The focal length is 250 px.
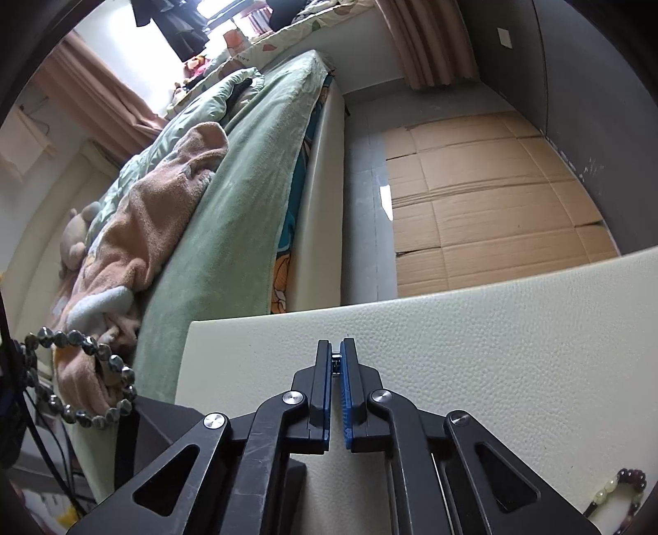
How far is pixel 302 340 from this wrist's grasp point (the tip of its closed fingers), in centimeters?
2.3

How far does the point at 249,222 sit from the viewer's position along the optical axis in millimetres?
308

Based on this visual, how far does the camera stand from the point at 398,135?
0.919 metres

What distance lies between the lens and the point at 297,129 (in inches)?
19.82

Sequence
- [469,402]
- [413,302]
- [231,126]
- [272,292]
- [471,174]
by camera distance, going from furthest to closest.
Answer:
[471,174], [231,126], [272,292], [413,302], [469,402]

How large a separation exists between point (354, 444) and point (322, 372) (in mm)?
36

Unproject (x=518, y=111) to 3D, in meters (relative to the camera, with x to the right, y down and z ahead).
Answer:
(0.826, -0.764, 0.695)

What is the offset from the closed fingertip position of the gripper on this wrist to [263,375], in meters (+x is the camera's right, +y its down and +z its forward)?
(-0.043, 0.019, 0.012)

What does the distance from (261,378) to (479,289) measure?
0.132 meters

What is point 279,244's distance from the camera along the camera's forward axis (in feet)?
1.282

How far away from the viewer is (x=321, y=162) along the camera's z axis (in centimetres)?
59.2

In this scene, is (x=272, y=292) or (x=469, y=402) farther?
(x=272, y=292)

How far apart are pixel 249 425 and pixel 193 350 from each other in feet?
0.470

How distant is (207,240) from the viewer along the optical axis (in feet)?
0.867

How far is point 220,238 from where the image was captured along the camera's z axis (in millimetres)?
267

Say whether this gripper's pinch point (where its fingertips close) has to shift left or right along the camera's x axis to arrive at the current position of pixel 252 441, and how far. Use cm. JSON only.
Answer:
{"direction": "left", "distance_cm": 2.3}

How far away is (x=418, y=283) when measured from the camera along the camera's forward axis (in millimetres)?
601

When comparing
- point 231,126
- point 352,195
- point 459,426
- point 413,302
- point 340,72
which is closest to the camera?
point 459,426

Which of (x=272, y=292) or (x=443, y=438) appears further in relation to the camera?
(x=272, y=292)

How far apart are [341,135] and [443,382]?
999 mm

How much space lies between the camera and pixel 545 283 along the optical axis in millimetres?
94

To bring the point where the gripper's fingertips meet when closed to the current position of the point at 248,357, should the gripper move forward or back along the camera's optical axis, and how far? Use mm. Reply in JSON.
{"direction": "forward", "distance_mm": 24}

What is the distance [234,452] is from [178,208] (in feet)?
1.086

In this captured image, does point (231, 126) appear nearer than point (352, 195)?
Yes

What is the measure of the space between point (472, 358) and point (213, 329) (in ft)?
0.577

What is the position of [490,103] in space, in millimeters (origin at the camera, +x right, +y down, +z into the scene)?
(741, -849, 789)

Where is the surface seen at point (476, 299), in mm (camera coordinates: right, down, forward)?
(70, 8, 109)
